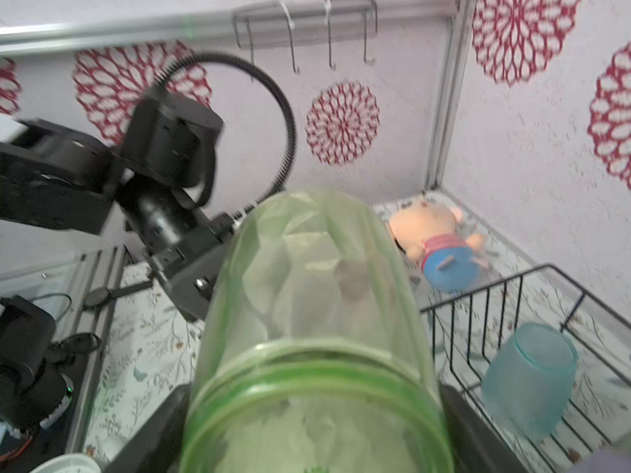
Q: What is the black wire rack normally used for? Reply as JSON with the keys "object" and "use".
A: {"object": "black wire rack", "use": "holding or drying dishes and cups"}
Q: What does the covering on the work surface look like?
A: It is a white covering with a small floral pattern of leaves and reddish flowers.
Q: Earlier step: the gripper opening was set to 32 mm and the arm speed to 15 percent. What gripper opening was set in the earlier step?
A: The gripper opening was set to 32 mm.
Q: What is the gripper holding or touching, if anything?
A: The gripper appears to be holding a translucent green cup right in front of the camera.
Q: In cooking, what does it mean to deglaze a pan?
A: Adding liquid to loosen the browned bits
